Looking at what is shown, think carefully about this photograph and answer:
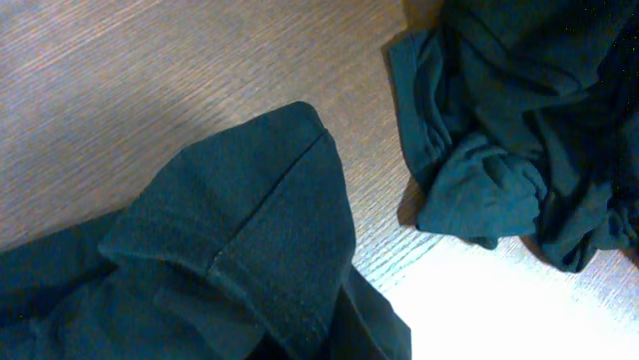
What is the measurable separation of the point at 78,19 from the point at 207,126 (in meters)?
0.125

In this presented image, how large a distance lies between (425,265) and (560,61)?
164mm

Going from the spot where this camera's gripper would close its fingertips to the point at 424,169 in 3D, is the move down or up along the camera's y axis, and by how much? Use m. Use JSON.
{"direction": "up", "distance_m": 0.042}

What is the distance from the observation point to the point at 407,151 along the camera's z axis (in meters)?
0.250

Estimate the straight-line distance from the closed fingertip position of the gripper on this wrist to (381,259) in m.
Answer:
0.147

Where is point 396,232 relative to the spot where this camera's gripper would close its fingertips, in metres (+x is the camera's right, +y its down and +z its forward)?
(0.059, 0.004, 0.143)

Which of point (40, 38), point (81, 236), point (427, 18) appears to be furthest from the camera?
point (427, 18)

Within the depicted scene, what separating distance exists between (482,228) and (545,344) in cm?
10.4

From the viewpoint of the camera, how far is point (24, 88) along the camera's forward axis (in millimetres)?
219

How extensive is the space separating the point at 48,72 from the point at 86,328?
174 mm

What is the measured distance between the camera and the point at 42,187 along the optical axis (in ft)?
0.682

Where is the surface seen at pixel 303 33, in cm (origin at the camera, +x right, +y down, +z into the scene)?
(-1.1, -11.7, 26.0)

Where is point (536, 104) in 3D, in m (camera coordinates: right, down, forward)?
(0.151, -0.051, 0.220)

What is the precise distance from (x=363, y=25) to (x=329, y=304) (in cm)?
25.3

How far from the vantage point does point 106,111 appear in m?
0.223

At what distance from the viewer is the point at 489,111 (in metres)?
0.232

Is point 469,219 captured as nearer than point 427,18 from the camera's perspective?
Yes

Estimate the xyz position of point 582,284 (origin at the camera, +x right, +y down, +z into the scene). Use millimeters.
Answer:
(211, 84, 254)

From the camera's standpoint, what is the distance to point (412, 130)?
25.1 centimetres

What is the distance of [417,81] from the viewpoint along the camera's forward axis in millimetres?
258

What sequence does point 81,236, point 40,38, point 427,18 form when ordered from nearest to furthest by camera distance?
point 81,236 < point 40,38 < point 427,18

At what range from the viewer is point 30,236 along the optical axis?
0.201 metres

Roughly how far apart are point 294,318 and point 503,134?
22.3 centimetres

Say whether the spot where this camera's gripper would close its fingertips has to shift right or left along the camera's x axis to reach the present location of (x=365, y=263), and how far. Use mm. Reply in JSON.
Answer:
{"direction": "right", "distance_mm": 35}

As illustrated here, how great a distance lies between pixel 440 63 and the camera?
252 millimetres

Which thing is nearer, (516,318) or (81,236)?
(81,236)

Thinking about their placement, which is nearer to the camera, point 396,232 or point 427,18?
point 396,232
